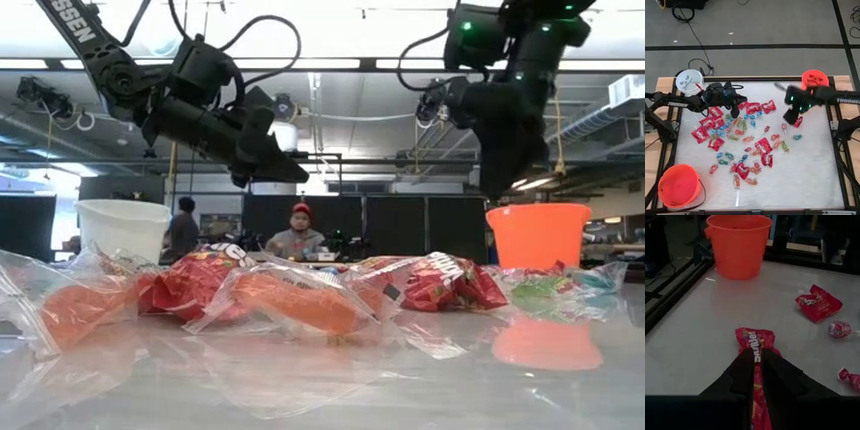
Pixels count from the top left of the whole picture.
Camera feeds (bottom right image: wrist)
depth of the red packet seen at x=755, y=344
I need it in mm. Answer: 280 mm
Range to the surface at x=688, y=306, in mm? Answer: 369 mm
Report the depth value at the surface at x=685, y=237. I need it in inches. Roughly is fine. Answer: 119 in
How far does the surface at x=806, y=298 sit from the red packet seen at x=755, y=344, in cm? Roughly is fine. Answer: 16 cm
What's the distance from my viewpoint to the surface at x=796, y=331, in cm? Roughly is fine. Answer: 34 cm
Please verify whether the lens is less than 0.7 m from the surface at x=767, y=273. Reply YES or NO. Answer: YES
